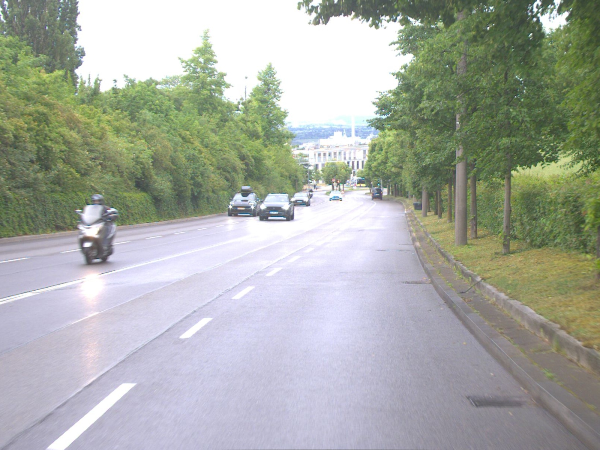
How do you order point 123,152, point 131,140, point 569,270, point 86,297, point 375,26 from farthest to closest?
point 131,140, point 123,152, point 86,297, point 569,270, point 375,26

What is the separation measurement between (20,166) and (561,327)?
3429 cm

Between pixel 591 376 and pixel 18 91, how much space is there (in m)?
42.6

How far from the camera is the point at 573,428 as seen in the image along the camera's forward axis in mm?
8633

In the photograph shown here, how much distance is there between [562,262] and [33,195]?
28.8 metres

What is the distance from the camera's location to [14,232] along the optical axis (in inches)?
1645

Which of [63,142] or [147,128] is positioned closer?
[63,142]

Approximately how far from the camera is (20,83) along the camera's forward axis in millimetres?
52691

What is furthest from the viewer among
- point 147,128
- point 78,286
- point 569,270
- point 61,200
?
point 147,128

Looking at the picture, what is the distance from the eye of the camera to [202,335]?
577 inches

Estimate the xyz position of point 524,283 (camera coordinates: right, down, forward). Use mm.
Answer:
(3029, 784, 17271)

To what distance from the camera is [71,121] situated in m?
49.7

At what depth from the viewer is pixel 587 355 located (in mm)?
10786

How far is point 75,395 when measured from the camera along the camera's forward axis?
10145mm

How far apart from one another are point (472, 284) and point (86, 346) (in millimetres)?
9173

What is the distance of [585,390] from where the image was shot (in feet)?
31.3

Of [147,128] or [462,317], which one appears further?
[147,128]

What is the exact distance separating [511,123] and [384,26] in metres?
8.33

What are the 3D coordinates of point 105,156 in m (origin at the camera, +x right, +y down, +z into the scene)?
(-8.94, -3.15, 59.34)

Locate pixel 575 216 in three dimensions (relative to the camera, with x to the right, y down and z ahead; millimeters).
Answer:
(4675, -147, 21767)

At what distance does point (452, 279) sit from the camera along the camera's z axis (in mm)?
22782

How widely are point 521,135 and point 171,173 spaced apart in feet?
150

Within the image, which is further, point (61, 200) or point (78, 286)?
point (61, 200)
